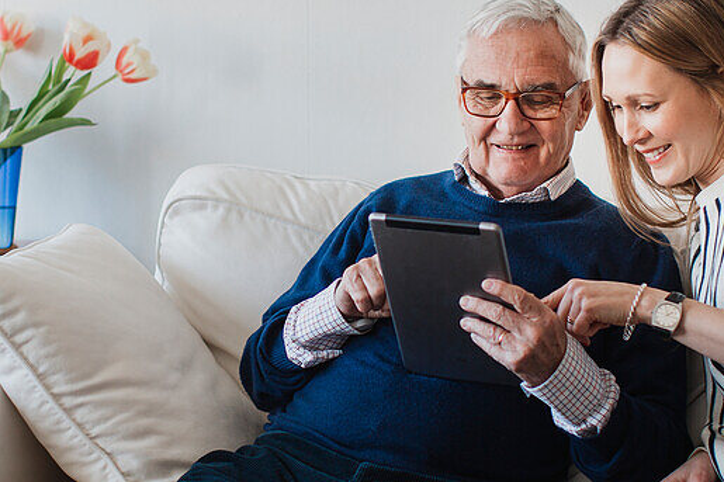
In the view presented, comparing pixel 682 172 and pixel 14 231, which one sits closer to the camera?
pixel 682 172

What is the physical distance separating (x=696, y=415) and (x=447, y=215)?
1.45 feet

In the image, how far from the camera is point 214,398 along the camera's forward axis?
6.75ft

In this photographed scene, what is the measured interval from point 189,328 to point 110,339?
214 mm

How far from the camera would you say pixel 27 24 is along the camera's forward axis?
2584 mm

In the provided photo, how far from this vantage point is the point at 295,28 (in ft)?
8.37

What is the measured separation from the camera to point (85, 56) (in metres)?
2.44

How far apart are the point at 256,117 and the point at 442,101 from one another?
0.35 metres

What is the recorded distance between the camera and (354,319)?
75.3 inches

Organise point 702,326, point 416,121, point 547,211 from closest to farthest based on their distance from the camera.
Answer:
point 702,326 < point 547,211 < point 416,121

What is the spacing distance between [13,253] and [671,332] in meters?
0.92

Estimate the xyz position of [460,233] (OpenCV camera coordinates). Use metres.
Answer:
(0.11, -0.01, 1.64)

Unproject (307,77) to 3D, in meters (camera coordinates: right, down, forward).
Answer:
(-0.10, -0.30, 2.56)

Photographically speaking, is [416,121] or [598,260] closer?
[598,260]

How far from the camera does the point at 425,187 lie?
2063 mm

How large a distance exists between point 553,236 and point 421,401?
0.30m

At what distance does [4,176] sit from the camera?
2470 millimetres

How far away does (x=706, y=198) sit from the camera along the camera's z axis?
188 centimetres

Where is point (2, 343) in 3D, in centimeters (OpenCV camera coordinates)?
(-48, 14, 186)

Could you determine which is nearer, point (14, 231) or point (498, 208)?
point (498, 208)

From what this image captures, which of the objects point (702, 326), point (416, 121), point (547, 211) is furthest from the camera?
point (416, 121)

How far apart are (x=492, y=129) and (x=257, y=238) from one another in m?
0.44

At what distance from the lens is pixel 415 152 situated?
2525mm
